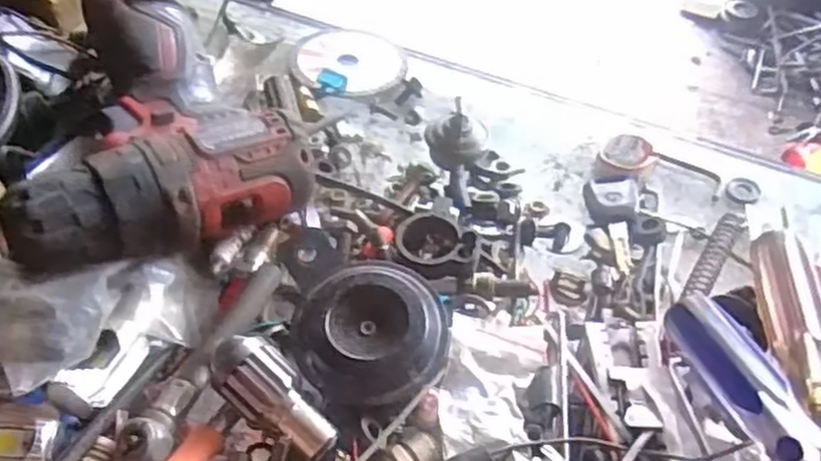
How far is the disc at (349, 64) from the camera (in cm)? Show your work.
Edges: (293, 58), (407, 73)
True size ≈ 7.5 cm
Size in pixels = √((407 - 293)² + (73 - 58)²) = 115 px
Focal length ≈ 740 px
Depth = focal length · true size / size in pixels = 740 · 7.5 / 115 = 48.3 cm
